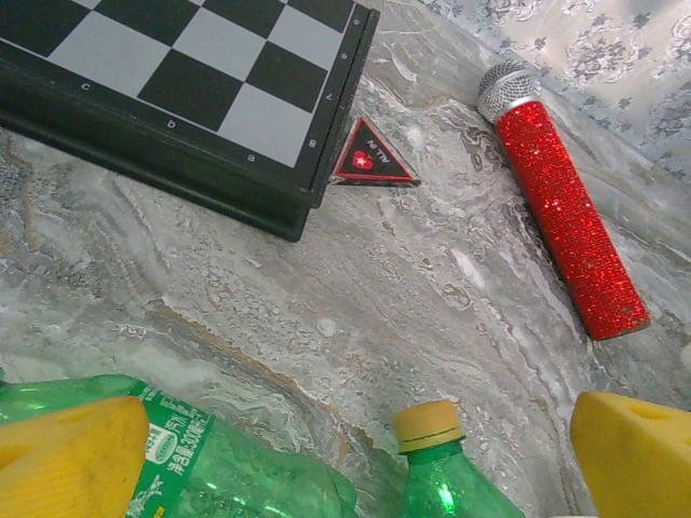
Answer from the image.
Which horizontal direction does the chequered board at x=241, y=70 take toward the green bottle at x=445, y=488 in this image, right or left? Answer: right
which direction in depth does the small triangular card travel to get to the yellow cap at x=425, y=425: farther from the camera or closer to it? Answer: closer
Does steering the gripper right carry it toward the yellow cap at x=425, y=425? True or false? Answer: true
